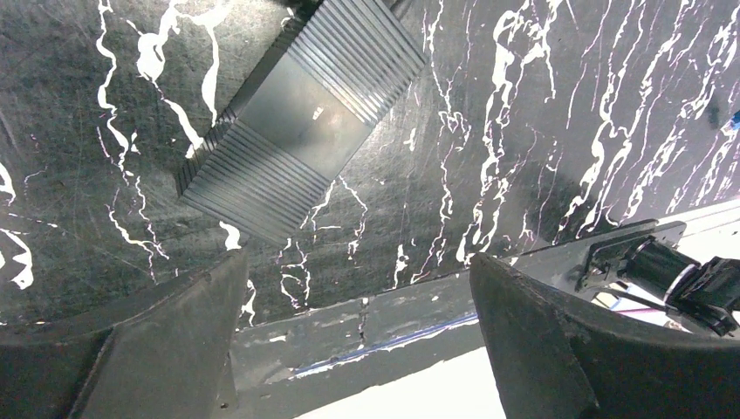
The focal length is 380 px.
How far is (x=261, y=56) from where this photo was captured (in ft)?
0.646

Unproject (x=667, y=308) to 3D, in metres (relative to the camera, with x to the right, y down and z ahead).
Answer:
(0.355, 0.111, 0.435)

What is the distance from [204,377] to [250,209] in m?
0.114

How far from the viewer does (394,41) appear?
7.61 inches

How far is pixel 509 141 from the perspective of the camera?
0.305m

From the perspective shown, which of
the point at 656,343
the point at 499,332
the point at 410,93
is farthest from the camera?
the point at 410,93

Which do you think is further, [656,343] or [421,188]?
[421,188]

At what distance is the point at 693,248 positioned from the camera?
23.20 inches

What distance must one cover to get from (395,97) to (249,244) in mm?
130

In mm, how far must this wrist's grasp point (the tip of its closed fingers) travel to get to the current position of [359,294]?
168

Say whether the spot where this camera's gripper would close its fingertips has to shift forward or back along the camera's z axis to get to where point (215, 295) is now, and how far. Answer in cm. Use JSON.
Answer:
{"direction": "back", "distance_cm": 3.1}

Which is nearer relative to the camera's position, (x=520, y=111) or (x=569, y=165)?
(x=520, y=111)

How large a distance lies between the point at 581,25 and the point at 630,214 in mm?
271

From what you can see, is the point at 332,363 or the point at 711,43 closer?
the point at 332,363

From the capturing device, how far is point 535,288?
10.1 cm

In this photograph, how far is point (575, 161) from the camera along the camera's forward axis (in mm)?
356

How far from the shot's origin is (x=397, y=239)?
301mm

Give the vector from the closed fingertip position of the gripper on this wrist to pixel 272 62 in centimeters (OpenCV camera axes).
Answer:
(-4.2, -9.1, 3.4)

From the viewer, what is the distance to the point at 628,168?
1.321 ft

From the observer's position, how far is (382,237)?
29.3cm

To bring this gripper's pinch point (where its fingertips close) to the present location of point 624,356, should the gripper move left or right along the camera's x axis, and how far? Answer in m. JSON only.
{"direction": "right", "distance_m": 0.046}

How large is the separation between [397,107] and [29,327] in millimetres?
251

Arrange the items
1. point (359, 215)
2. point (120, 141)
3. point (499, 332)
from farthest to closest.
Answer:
point (359, 215) → point (120, 141) → point (499, 332)

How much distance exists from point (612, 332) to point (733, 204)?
73.1 cm

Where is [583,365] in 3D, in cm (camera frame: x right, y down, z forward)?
(4.3, 3.0, 7.3)

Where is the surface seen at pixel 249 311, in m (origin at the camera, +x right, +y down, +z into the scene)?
(-0.082, 0.070, 0.270)

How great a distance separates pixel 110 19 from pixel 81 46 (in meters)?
0.017
